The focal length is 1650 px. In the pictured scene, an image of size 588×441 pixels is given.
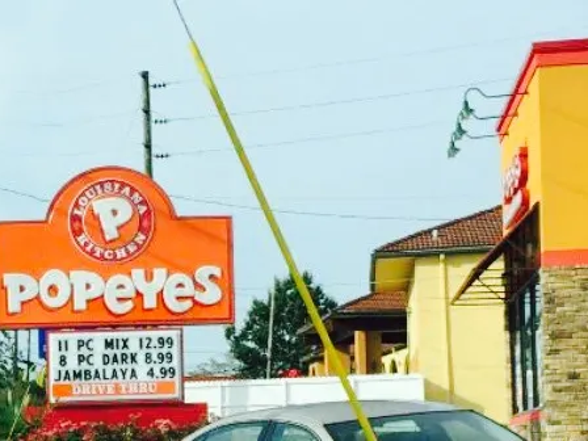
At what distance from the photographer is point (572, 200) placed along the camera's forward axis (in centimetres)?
2304

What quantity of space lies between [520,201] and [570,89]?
247cm

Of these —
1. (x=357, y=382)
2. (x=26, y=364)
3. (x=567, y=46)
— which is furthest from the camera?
(x=357, y=382)

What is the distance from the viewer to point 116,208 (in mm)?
26737

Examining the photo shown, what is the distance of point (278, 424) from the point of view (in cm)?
1055

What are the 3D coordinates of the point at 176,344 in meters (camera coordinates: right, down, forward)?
(-1.84, 1.95, 25.98)

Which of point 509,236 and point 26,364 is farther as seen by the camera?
point 509,236

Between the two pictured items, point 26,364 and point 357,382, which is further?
point 357,382

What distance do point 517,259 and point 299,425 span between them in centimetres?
1675

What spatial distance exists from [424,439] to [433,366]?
32611mm

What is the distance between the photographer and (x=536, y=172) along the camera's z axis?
77.9 feet

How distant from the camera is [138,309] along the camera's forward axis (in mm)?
26420

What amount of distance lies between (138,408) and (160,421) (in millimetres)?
796

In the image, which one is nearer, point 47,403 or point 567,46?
point 47,403

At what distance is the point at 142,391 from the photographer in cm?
2576

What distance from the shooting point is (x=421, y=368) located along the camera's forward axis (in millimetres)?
42716

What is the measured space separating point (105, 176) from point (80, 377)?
3250 mm

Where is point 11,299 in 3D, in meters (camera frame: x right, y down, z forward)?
(-4.52, 1.27, 26.47)

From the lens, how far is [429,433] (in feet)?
33.5

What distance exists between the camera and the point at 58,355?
85.6ft

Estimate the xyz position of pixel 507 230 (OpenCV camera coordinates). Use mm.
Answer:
(3550, 164, 27509)

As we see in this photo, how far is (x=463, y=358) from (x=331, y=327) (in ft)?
17.8

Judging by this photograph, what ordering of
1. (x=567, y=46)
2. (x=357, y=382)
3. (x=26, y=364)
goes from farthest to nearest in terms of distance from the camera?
(x=357, y=382) → (x=567, y=46) → (x=26, y=364)
